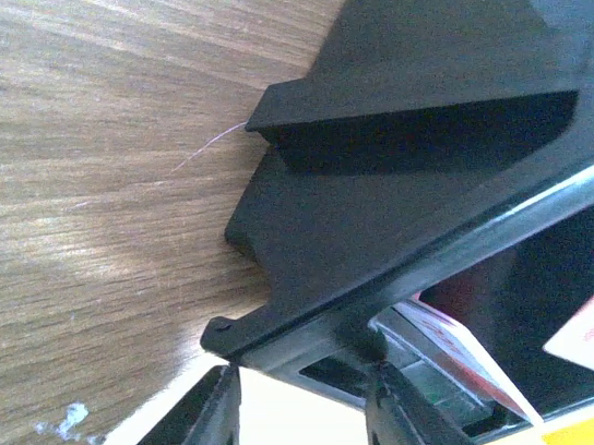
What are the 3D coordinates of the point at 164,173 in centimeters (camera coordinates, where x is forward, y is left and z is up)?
(9.3, 2.9, 1.0)

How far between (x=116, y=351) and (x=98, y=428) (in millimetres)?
16

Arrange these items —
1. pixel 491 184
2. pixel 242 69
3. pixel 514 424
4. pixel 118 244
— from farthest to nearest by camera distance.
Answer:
1. pixel 514 424
2. pixel 242 69
3. pixel 118 244
4. pixel 491 184

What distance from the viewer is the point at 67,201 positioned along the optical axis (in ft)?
0.260

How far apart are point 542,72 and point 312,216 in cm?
4.5

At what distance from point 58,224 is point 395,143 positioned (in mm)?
64

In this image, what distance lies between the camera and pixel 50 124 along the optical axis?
76 mm

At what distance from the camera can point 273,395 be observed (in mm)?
123

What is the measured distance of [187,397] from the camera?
75 millimetres

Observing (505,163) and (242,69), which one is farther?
(242,69)

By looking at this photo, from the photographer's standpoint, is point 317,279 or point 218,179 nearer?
point 317,279

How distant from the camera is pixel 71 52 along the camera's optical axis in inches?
3.08

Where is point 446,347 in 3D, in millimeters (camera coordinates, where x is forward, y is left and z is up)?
(90, -32, -27)

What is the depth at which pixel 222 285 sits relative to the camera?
0.107m

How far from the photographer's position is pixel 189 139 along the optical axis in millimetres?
97

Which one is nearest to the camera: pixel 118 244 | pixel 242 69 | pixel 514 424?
pixel 118 244

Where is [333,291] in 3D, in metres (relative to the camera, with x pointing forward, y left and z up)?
(0.064, -0.006, -0.010)

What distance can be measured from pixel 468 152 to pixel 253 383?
0.274 ft

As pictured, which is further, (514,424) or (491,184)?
(514,424)

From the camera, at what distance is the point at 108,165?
0.084 meters

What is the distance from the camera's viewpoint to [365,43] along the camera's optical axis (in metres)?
0.108

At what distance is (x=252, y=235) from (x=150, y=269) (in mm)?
23

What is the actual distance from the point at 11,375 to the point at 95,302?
1.8 centimetres
